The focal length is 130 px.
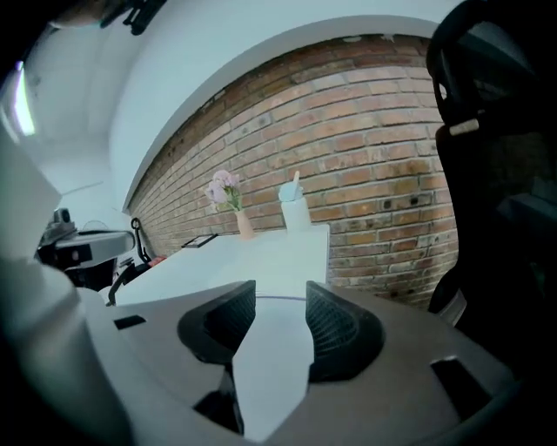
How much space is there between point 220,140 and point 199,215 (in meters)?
0.472

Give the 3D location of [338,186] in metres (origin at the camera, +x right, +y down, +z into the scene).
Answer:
(0.210, -0.116, 0.435)

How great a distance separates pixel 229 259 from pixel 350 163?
0.523 meters

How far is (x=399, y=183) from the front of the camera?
347 mm

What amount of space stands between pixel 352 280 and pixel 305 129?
665 millimetres

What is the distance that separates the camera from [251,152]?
0.505 metres

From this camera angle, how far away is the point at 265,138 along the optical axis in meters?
0.464

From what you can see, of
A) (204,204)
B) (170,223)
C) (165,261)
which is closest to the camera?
(165,261)

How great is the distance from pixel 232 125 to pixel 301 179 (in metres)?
0.387

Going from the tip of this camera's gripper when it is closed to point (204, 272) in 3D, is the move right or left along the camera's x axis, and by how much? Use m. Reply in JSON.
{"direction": "left", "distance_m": 0.236}

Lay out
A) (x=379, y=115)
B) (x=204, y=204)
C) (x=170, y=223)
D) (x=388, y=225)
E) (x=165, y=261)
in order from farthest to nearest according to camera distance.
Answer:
(x=170, y=223), (x=204, y=204), (x=165, y=261), (x=388, y=225), (x=379, y=115)

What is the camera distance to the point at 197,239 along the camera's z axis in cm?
74.7

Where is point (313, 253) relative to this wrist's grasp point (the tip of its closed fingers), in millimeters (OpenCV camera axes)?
(92, 27, 200)

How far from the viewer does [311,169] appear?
0.448 meters

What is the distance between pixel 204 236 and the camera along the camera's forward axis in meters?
0.775

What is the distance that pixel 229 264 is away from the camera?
1.281 ft

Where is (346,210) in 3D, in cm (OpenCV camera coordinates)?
(24.9, -3.4, 44.9)

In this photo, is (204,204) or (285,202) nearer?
(285,202)

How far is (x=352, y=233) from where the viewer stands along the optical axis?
0.468m

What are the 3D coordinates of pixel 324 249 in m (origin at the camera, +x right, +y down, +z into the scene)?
(0.109, 0.071, 0.302)

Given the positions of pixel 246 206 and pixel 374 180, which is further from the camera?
pixel 246 206

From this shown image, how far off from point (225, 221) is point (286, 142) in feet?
1.634

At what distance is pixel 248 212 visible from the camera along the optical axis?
0.612m

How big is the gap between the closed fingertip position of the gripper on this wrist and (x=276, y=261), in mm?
226

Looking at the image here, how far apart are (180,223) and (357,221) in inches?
45.55

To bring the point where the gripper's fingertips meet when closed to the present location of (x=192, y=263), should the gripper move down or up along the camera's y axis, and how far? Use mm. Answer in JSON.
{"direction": "down", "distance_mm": 125}

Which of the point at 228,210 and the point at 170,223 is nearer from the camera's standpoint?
the point at 228,210
